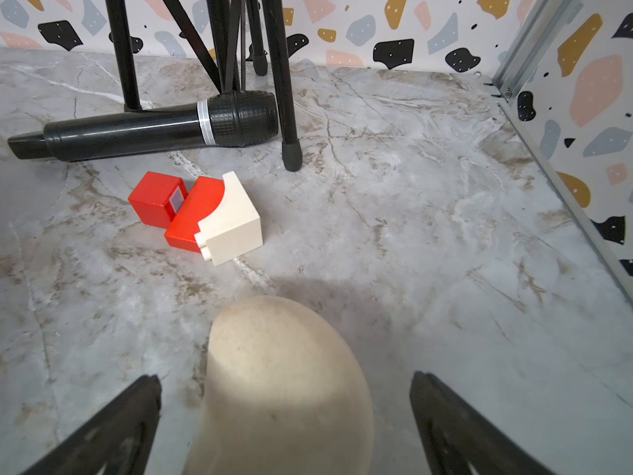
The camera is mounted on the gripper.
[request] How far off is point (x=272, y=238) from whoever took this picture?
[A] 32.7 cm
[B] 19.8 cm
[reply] B
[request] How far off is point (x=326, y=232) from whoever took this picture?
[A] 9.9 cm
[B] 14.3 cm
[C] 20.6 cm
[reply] C
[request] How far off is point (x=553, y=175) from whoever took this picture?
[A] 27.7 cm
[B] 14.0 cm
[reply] A
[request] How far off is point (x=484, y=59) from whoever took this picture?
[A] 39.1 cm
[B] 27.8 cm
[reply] A
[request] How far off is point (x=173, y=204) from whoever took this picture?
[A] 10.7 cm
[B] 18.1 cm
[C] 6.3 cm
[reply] B
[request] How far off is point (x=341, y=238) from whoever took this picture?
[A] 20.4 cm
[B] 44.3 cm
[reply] A
